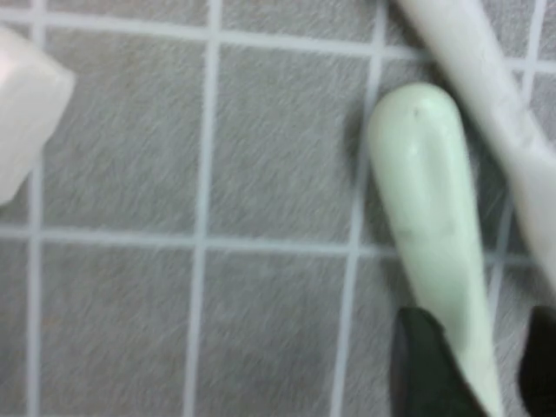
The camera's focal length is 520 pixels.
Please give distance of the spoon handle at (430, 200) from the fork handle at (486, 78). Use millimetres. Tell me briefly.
The spoon handle at (430, 200) and the fork handle at (486, 78) are 33 mm apart.
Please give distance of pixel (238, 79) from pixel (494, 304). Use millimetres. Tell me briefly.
Pixel (238, 79) and pixel (494, 304) are 95 mm apart.
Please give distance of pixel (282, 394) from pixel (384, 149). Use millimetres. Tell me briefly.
Pixel (282, 394) and pixel (384, 149) are 74 mm apart.
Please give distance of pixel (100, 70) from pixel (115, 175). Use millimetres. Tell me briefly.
Pixel (100, 70) and pixel (115, 175) are 27 mm apart.
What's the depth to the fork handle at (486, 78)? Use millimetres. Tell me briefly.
From the viewpoint of this photo, the fork handle at (486, 78) is 127 mm away.
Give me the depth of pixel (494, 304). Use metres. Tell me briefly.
The distance between the lens and pixel (494, 304) is 0.150 m.
